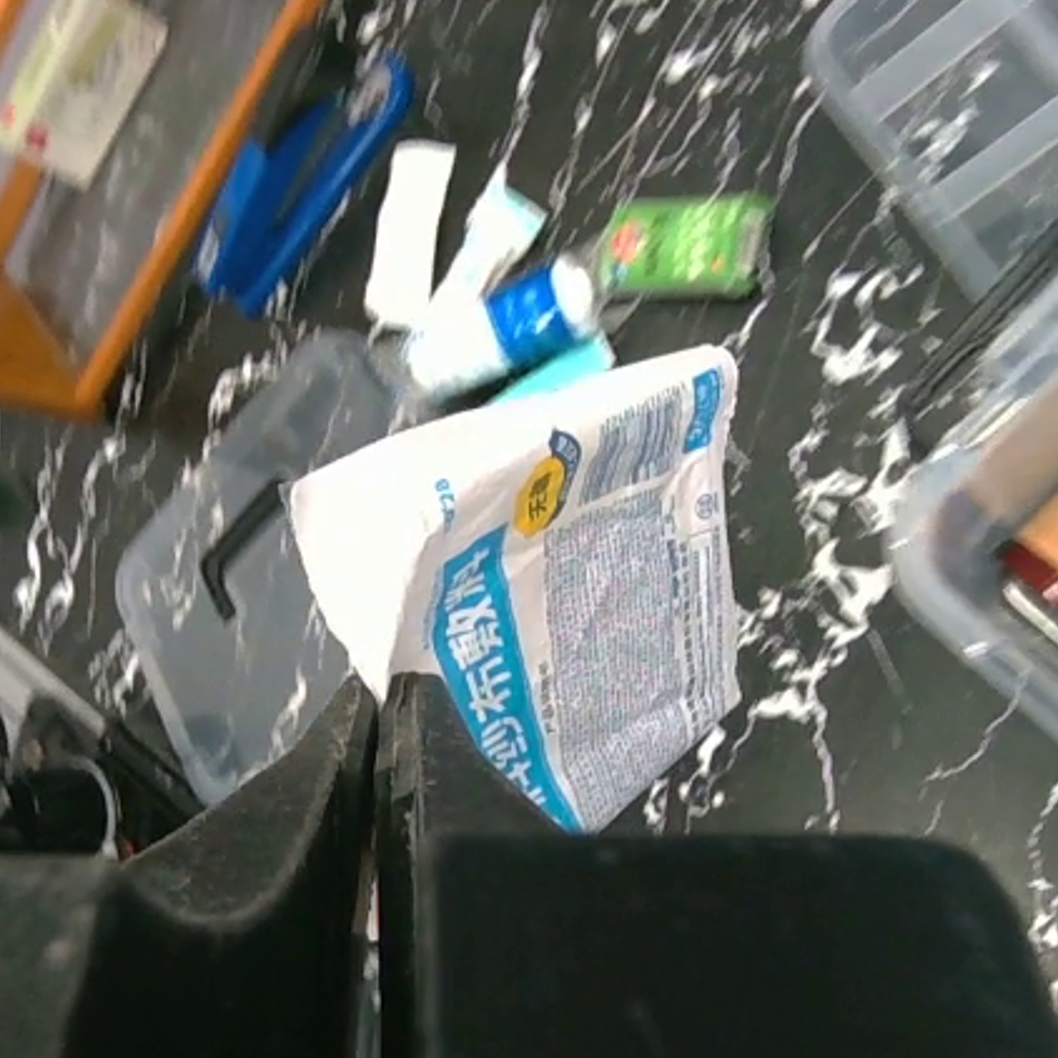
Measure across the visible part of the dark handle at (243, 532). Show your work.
Real span: about 6.4 cm
Edge pixels: (213, 600), (262, 490)
Span in the image = sqrt((262 - 213)^2 + (600 - 490)^2) = 120 px
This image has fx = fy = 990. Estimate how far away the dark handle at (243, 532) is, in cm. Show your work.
Distance from the camera = focal length * real span / span in the image = 990 * 6.4 / 120 = 52.8 cm
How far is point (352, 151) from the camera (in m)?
0.504
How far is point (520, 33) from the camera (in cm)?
45.9
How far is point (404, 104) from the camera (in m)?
0.494
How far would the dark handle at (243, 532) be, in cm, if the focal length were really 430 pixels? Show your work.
Distance from the camera = focal length * real span / span in the image = 430 * 6.4 / 120 = 22.9 cm
